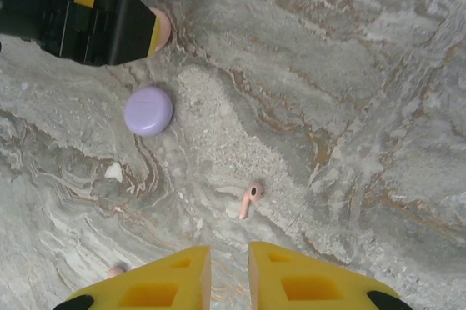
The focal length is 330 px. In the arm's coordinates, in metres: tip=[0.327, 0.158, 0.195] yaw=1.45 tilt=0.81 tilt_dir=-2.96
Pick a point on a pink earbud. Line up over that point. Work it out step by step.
Pink earbud: pixel (248, 200)
Spot straight below the gripper: (296, 247)
Gap right in the image ~ -0.036 m
Gap up in the image ~ 0.038 m
Image right, in the arm's axes = (cos(yaw), sin(yaw)) = (cos(1.45), sin(1.45)) = (0.121, 0.993)
Image up, in the arm's axes = (-sin(yaw), cos(yaw)) = (-0.993, 0.121)
Move = gap right * image right + gap up * image up = -0.036 * (0.121, 0.993) + 0.038 * (-0.993, 0.121) = (-0.042, -0.031) m
New position = tip + move = (0.327, 0.158) + (-0.042, -0.031) = (0.285, 0.127) m
Length of the move = sqrt((-0.042)**2 + (-0.031)**2) = 0.052 m
Lined up to begin with (within 0.02 m)? 0.052 >= 0.02, so no
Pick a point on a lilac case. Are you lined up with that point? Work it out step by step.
Lilac case: pixel (147, 112)
Spot straight below the gripper: (296, 247)
Gap right in the image ~ -0.124 m
Gap up in the image ~ 0.123 m
Image right, in the arm's axes = (cos(yaw), sin(yaw)) = (cos(1.45), sin(1.45)) = (0.121, 0.993)
Image up, in the arm's axes = (-sin(yaw), cos(yaw)) = (-0.993, 0.121)
Move = gap right * image right + gap up * image up = -0.124 * (0.121, 0.993) + 0.123 * (-0.993, 0.121) = (-0.137, -0.108) m
New position = tip + move = (0.327, 0.158) + (-0.137, -0.108) = (0.190, 0.050) m
Length of the move = sqrt((-0.137)**2 + (-0.108)**2) = 0.174 m
Lined up (within 0.02 m)? 0.174 >= 0.02, so no
